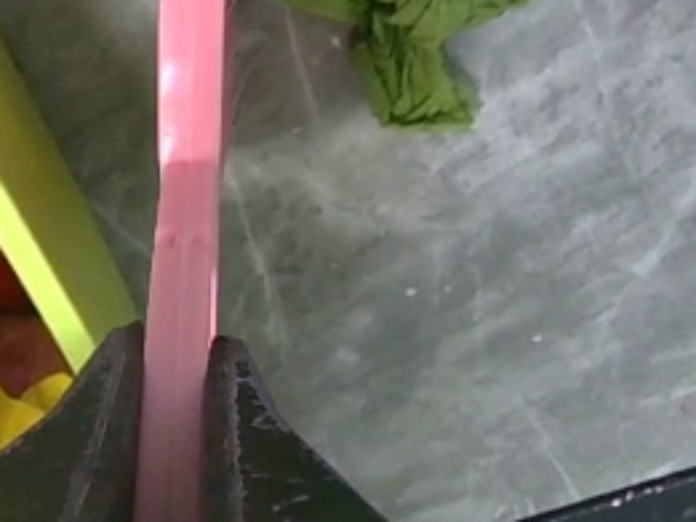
Report the depth value at the surface at (12, 430). Use inches. A rough figure will do. Tell me briefly.
Depth: 10 inches.
For the surface at (172, 328) and the surface at (244, 145), which is farther from the camera? Answer in a sentence.
The surface at (244, 145) sits farther back.
The surface at (588, 446) closer than the surface at (73, 25)? (yes/no)
No
Which lies at the greater depth: the surface at (692, 3) or the surface at (601, 496)? Tell me briefly.
Probably the surface at (601, 496).
